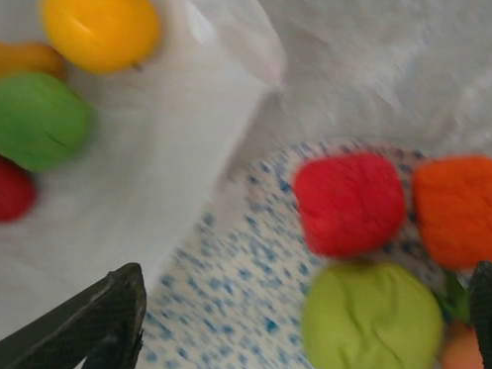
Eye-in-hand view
> When a scanner sweeps this picture from top to bottom, does it reach the yellow pear later than the red fruit at (349, 195)?
No
> Reading the image from its top edge downward, does the yellow pear come after the green fruit at (35, 121)?
No
> If this photo were cut into a left photo and a right photo, which one, left or right, would the red fruit at (349, 195) mostly be missing from?
Left
> In a horizontally flipped copy of this photo, which side of the red fruit at (349, 195) would the yellow pear be on: right or left?
Right
> To turn away from the green fruit at (35, 121), should the wrist camera pan left or right?
Right
> Poking the yellow pear so it moves away from the image's vertical centre line: left or right side?
Right
